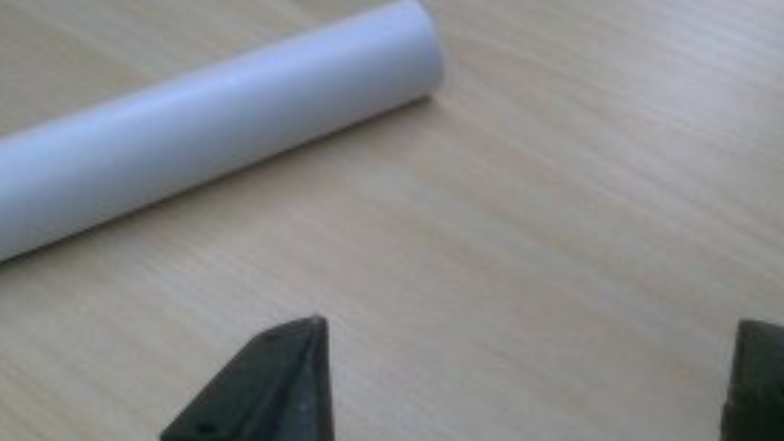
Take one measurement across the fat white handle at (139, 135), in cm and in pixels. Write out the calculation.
Actual size ≈ 2.4 cm
Edges: (126, 97), (162, 197)
Apparent size = √((162 − 126)² + (197 − 97)²) = 106 px
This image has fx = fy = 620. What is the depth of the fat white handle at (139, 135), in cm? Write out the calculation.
Depth = focal length × actual size / apparent size = 620 × 2.4 / 106 = 14.0 cm
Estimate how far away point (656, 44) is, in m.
0.202
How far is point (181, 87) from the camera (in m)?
0.151
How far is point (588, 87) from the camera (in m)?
0.190
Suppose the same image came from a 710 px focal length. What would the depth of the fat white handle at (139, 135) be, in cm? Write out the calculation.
Depth = focal length × actual size / apparent size = 710 × 2.4 / 106 = 16.1 cm
